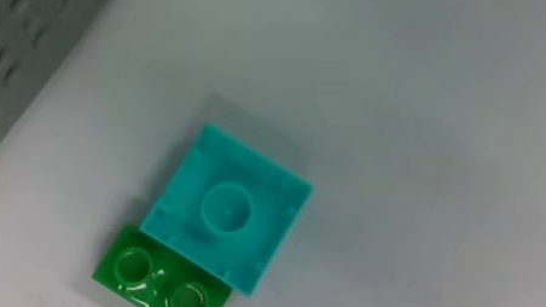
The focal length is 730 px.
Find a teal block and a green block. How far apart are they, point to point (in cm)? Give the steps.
Teal block: at (227, 207), depth ≈ 18.0 cm
Green block: at (161, 282), depth ≈ 17.5 cm
Offset in the image plane ≈ 2.3 cm
Depth offset = 18.0 − 17.5 = 0.5 cm
Total distance = √(offset in the image plane² + depth offset²) = √(2.3² + 0.5²) = 2.4 cm
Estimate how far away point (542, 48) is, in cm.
20.1
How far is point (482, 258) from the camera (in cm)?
18.8
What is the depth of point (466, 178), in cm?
19.2
